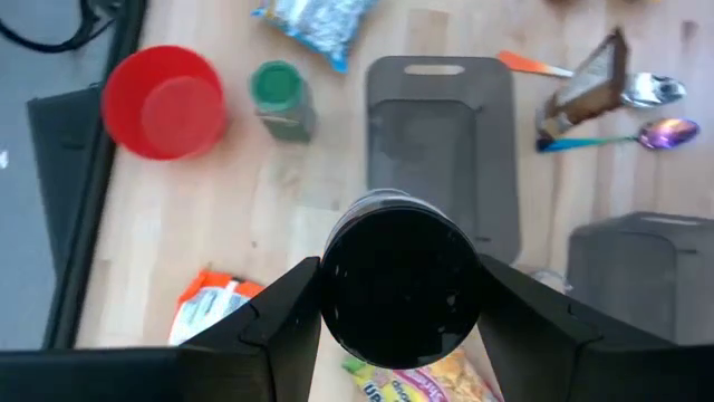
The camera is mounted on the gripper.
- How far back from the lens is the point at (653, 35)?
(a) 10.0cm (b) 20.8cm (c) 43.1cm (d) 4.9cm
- (c)
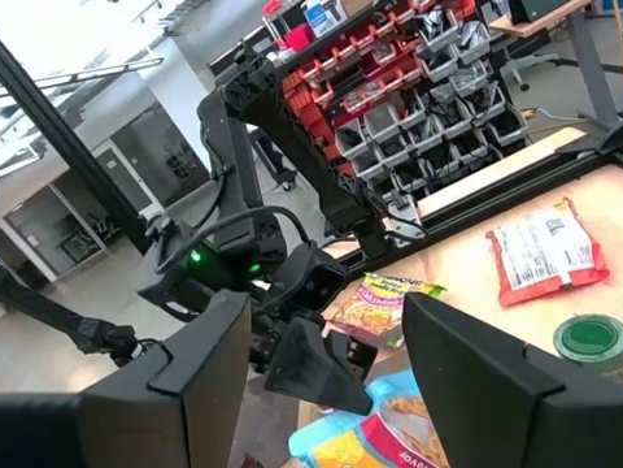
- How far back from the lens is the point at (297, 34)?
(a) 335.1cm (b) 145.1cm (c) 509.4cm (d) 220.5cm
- (d)
